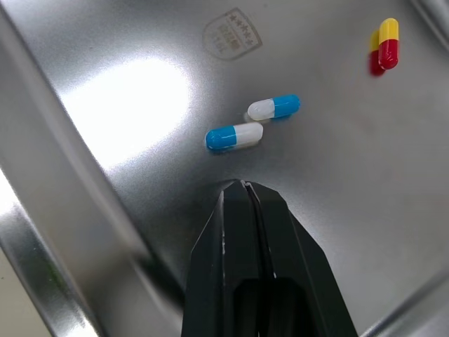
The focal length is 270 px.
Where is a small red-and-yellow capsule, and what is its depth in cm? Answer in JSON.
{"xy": [376, 70], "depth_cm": 12.5}
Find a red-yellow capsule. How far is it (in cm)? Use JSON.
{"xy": [389, 31], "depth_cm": 12.0}
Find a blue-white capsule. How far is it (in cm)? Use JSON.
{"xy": [283, 105], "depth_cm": 10.8}
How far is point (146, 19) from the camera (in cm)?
11.4
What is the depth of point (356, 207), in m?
0.111
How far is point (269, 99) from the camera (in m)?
0.110
